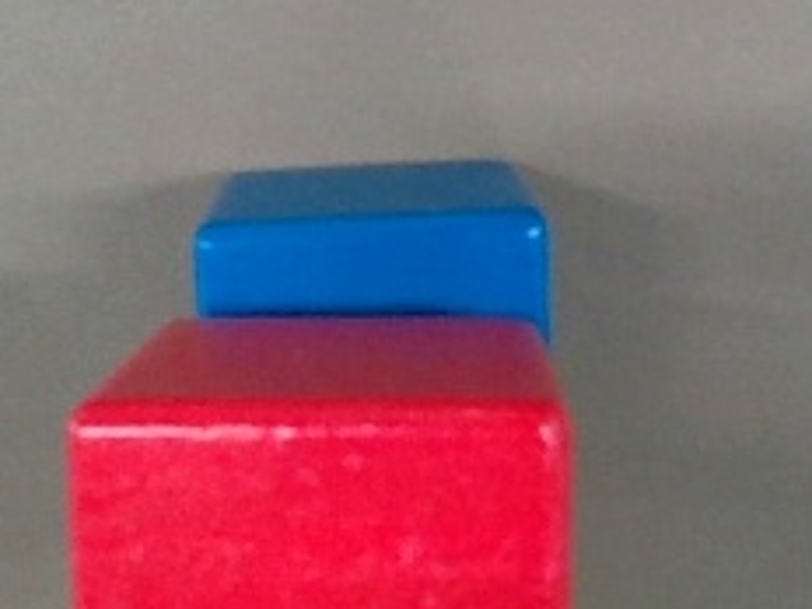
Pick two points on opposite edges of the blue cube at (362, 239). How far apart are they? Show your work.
Real size ≈ 4.9 cm
Edge pixels: (198, 230), (547, 251)
Size in the image = √((547 − 198)² + (251 − 230)²) = 350 px
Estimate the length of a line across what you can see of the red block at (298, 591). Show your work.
Real size ≈ 5.0 cm
Edge pixels: (78, 591), (568, 591)
Size in the image = 568 − 78 = 490 px
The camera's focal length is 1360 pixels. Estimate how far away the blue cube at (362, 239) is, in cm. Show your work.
Distance = focal length × real size / size in the image = 1360 × 4.9 / 350 = 19.0 cm
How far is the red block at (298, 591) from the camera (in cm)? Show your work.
Distance = focal length × real size / size in the image = 1360 × 5.0 / 490 = 13.9 cm
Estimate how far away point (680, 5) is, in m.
0.231
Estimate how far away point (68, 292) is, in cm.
23.8
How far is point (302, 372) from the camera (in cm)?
14.9
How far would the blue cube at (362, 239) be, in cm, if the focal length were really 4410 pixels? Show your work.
Distance = focal length × real size / size in the image = 4410 × 4.9 / 350 = 61.7 cm
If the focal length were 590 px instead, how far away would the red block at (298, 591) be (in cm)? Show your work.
Distance = focal length × real size / size in the image = 590 × 5.0 / 490 = 6.0 cm
